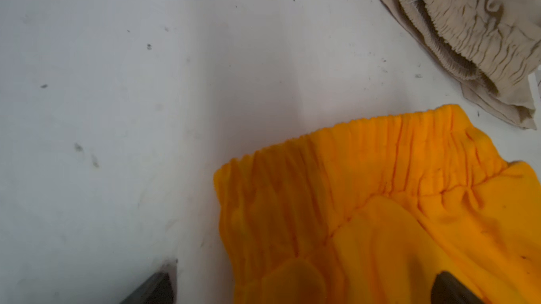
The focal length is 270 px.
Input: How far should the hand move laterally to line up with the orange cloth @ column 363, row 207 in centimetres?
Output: 2.8cm right
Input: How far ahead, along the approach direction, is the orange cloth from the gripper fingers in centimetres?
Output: 3.0cm
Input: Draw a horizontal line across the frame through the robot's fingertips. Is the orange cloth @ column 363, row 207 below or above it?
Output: above
